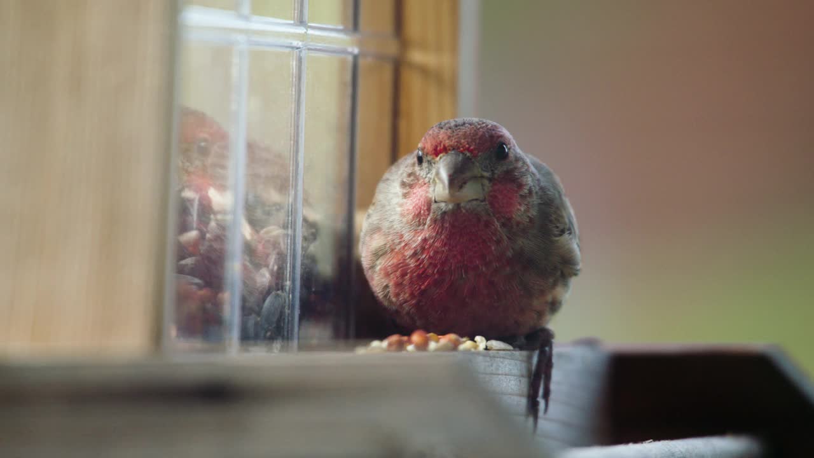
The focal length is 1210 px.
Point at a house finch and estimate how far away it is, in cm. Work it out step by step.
Location: (472, 240)
Opposite edges: (418, 145), (545, 404)
Size in the image = √((545 − 418)² + (404 − 145)²) = 288 px
Physical size ≈ 8.2 cm
Depth = focal length × physical size / size in the image = 1210 × 8.2 / 288 = 34.5 cm
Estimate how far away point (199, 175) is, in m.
0.272
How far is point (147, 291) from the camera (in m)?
0.240
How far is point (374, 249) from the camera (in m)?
0.357
